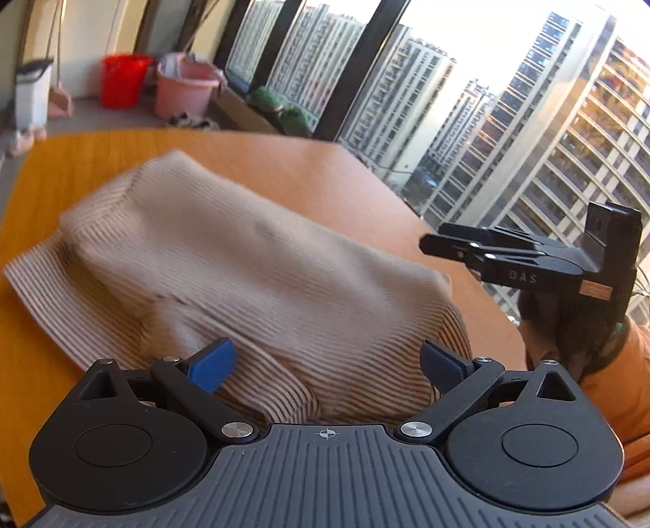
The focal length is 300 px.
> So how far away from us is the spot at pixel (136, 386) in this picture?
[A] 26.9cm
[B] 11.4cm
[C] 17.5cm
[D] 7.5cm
[D]
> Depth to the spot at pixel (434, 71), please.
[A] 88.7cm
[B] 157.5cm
[A]
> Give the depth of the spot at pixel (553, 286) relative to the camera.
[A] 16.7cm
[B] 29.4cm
[A]
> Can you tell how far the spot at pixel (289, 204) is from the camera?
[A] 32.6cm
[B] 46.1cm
[A]
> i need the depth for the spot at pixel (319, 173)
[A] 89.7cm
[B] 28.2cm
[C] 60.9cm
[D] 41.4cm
[D]
